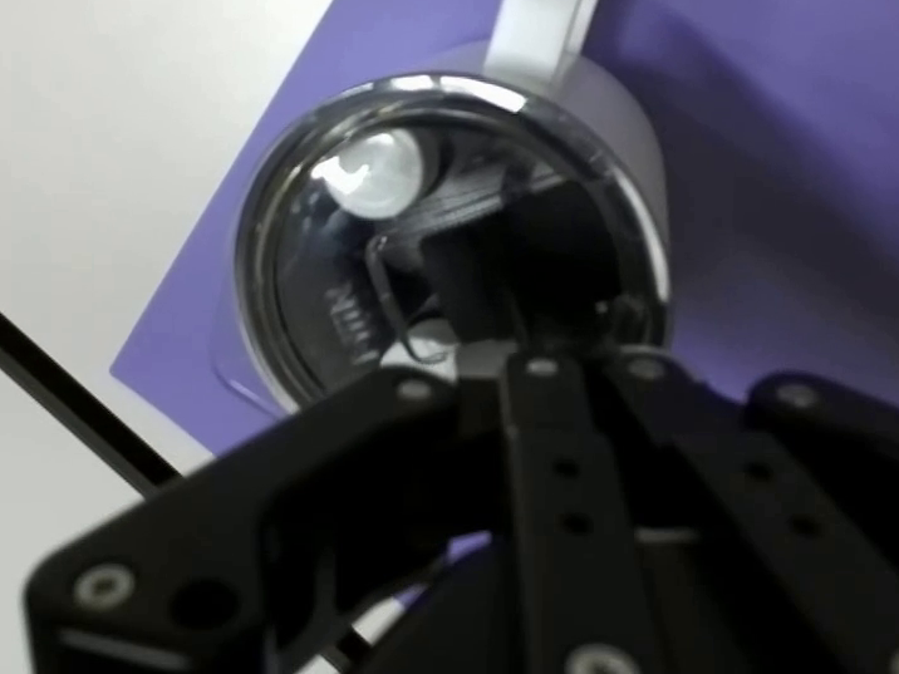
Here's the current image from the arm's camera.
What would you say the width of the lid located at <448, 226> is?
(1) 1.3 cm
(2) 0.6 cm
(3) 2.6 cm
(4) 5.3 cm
4
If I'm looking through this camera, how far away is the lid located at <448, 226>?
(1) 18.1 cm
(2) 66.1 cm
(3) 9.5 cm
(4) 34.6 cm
1
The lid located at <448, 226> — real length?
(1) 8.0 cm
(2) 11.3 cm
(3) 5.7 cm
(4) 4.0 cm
1
